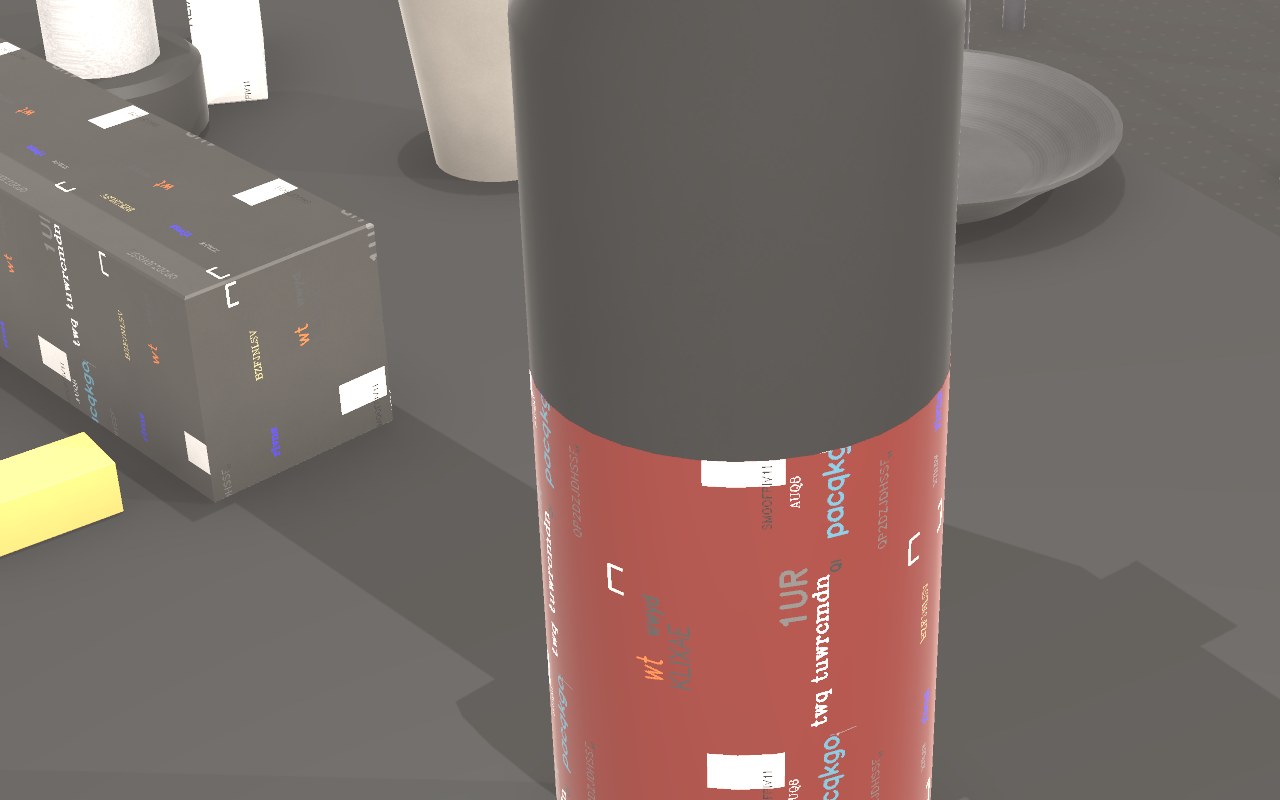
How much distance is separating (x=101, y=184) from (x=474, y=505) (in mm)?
169

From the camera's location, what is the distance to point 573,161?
0.420 meters

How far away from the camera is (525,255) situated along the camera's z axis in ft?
1.488

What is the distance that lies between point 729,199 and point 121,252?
1.141ft

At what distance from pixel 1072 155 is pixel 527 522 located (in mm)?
311

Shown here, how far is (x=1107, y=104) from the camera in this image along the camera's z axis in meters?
0.909

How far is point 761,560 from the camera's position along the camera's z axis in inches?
17.67

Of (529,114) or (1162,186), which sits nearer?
(529,114)

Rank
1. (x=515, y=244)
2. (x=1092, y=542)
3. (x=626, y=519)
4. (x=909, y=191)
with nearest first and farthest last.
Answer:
(x=909, y=191)
(x=626, y=519)
(x=1092, y=542)
(x=515, y=244)

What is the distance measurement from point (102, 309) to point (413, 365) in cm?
11.5

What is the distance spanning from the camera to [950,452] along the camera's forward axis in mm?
730

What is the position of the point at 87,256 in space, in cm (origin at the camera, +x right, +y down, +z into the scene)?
(-17.5, -4.6, 71.9)

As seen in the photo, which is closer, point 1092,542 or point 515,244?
point 1092,542

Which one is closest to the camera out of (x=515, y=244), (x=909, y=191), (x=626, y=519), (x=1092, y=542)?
(x=909, y=191)

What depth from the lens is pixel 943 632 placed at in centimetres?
64.7

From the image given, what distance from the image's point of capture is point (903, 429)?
1.472 ft

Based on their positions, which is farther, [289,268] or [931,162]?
[289,268]

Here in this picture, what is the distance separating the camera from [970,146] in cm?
92.6

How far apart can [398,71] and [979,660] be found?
0.493 meters

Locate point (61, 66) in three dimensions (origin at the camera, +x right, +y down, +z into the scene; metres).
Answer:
(-0.239, -0.138, 0.936)

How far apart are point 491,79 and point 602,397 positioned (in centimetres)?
46.9

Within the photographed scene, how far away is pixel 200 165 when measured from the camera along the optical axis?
76.3 cm

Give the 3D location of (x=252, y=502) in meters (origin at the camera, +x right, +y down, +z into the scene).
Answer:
(-0.123, 0.032, 0.717)
